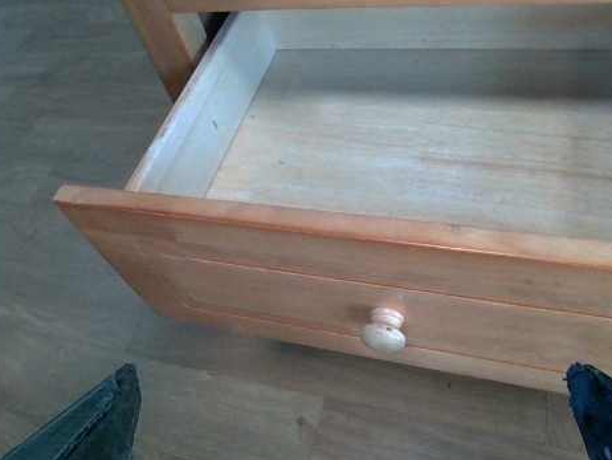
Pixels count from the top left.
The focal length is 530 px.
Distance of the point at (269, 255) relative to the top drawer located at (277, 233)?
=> 0.023 meters.
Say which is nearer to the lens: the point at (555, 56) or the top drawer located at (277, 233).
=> The top drawer located at (277, 233).
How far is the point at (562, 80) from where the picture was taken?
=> 0.415 meters.
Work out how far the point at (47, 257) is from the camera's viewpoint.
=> 0.855 meters.
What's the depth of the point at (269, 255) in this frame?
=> 0.272 meters.
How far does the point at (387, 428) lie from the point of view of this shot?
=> 0.578 meters.
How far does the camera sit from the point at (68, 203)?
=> 0.293 meters.
